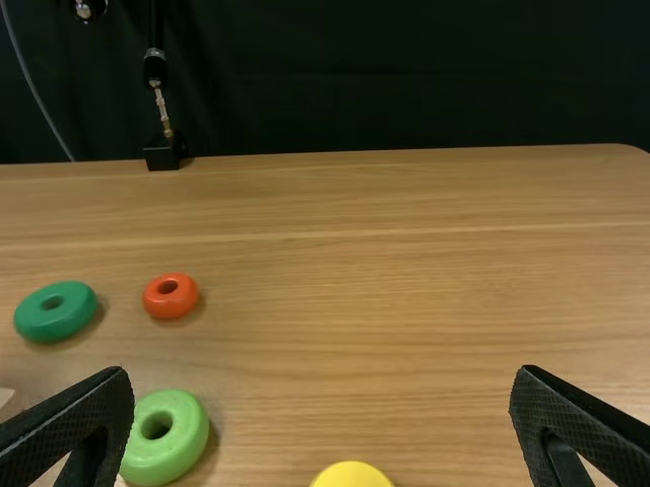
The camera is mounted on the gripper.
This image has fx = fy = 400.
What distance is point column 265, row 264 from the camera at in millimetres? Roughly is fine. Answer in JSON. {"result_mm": 378}
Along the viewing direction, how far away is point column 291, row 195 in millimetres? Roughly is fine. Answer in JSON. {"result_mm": 492}
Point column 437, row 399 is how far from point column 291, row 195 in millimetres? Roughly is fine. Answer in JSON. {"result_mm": 310}
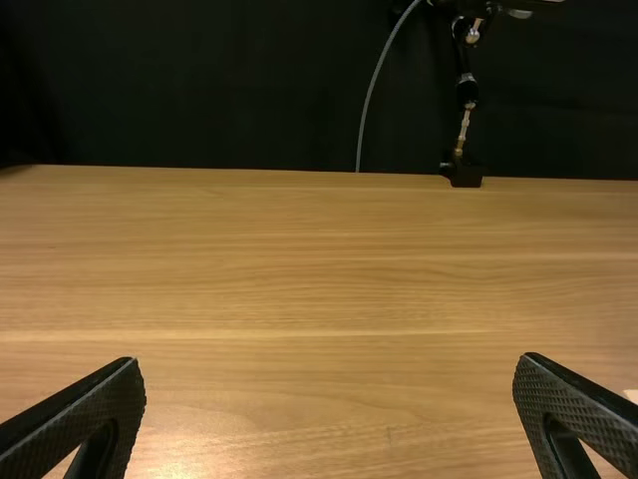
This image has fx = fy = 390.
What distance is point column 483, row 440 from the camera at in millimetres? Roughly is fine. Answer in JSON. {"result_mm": 238}
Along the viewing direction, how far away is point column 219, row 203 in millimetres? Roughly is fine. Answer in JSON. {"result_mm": 502}
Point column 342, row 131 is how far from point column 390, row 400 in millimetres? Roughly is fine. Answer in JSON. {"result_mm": 482}
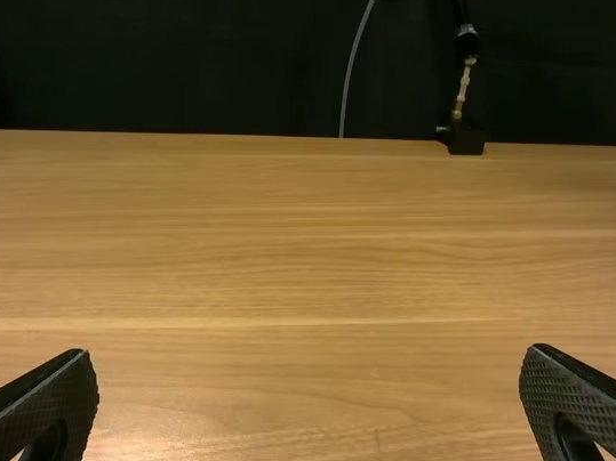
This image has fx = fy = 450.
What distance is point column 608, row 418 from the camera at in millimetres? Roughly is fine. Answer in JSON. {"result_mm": 64}
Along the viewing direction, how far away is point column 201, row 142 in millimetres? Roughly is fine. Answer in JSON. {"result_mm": 575}
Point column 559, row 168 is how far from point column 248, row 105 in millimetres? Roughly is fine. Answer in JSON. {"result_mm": 428}
